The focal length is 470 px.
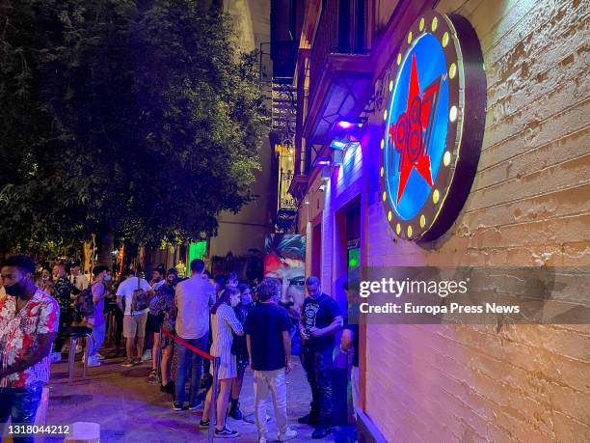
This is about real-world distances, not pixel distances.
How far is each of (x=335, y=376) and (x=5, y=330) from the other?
4.42 meters

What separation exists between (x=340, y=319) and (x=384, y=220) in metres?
2.44

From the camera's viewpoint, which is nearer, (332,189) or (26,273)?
(26,273)

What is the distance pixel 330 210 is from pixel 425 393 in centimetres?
620

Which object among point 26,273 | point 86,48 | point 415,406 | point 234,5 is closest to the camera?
point 415,406

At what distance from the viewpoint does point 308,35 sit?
1372 centimetres

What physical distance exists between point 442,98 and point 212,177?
38.4ft

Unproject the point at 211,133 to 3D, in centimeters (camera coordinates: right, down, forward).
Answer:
(-241, -253, 1348)

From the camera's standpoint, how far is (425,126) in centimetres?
314

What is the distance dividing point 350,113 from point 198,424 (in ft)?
16.1

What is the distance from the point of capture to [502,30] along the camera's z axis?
8.12 feet

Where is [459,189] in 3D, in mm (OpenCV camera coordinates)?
(957, -185, 2719)

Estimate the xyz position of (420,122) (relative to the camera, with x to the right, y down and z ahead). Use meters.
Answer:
(0.88, -0.69, 3.27)

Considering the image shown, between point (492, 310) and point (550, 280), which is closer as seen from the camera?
point (550, 280)

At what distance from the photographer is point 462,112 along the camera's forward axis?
2598 mm

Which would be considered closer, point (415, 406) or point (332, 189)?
point (415, 406)

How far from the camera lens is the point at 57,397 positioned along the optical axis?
7727 mm

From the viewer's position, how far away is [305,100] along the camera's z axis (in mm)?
14570

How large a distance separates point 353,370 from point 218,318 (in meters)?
1.94

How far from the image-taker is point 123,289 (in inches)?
421

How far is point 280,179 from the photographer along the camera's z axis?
64.3ft

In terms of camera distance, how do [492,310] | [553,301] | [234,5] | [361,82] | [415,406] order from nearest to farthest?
[553,301], [492,310], [415,406], [361,82], [234,5]

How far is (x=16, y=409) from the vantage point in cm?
397
